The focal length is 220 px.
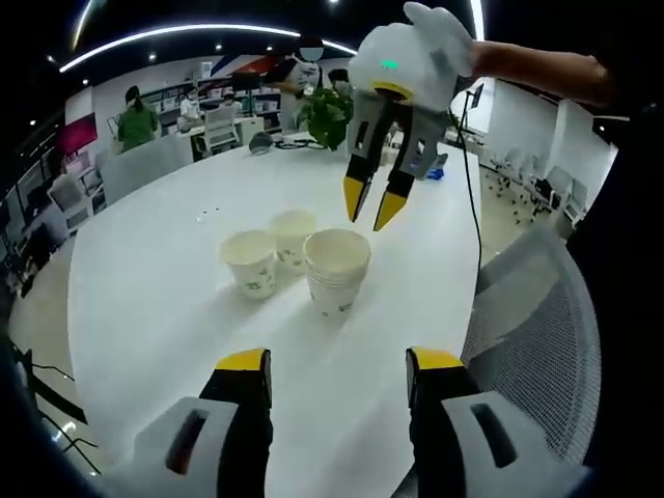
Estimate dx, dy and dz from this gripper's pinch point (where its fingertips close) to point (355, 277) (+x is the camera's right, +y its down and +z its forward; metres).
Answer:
(0.020, -0.021, 0.104)

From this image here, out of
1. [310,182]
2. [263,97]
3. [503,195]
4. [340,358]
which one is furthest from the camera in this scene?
[263,97]

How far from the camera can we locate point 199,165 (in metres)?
0.82

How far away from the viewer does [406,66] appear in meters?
0.09

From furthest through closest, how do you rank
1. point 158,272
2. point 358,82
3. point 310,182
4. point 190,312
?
1. point 310,182
2. point 158,272
3. point 190,312
4. point 358,82

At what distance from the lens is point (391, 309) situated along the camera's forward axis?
1.017ft

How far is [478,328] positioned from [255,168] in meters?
0.84

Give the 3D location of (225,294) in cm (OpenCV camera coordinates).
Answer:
(-17.8, 7.0, 31.0)

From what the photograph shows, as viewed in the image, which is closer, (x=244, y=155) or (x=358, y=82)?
(x=358, y=82)

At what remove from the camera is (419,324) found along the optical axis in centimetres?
29.0

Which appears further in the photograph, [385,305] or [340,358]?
[385,305]

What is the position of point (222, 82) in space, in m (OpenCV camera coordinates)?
(-2.692, -3.874, 3.454)

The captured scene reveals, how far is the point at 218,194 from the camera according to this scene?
0.58 metres

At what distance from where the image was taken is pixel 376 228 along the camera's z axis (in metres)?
0.22

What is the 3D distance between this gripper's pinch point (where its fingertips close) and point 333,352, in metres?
0.15

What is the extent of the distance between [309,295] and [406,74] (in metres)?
0.30

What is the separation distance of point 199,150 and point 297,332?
3.17 m

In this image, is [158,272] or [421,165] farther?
[158,272]

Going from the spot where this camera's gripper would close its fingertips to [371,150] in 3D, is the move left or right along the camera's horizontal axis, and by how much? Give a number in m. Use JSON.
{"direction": "right", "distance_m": 0.032}

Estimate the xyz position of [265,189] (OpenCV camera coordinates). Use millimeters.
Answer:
(-215, -176, 603)

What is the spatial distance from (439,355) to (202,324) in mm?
306

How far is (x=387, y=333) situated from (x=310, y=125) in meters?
0.82

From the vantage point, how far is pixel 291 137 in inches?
47.66

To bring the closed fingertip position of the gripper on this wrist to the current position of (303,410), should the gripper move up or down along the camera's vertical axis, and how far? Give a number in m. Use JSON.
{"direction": "down", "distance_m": 0.127}

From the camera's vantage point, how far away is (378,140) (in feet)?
0.58

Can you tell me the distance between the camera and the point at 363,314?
0.988 ft

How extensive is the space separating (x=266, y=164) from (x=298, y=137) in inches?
21.59
